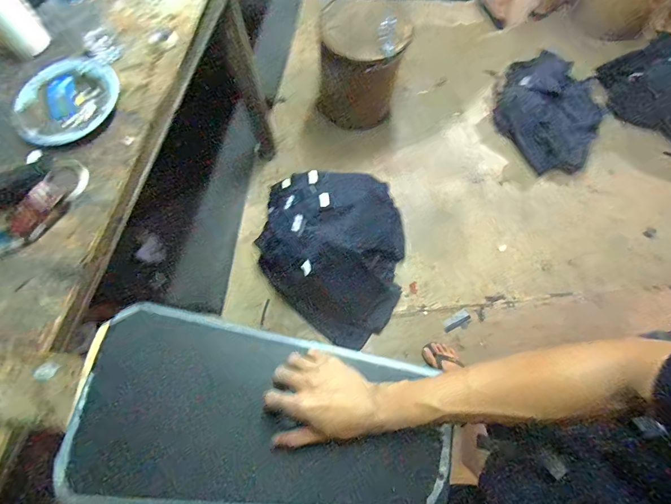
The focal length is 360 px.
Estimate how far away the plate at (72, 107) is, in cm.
71.5
